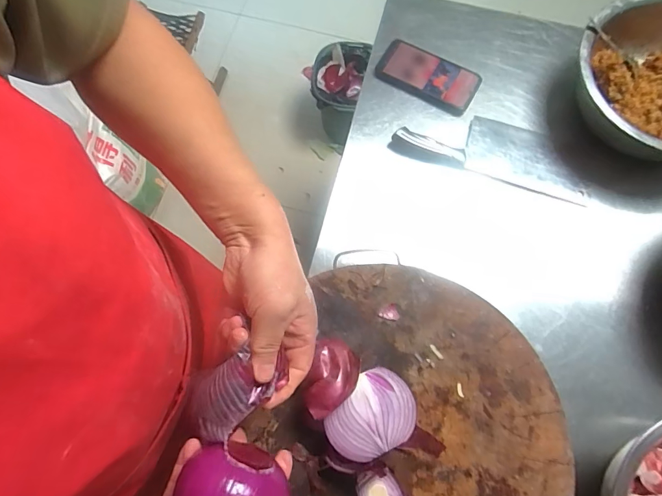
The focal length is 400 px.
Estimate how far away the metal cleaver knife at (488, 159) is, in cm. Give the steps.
Edge pixels: (391, 135), (586, 192)
Real size parallel to the image plane ≈ 32.7 cm
Size in pixels = √((586 - 391)² + (192 - 135)²) = 203 px
Distance = focal length · real size / size in pixels = 400 · 32.7 / 203 = 64.4 cm
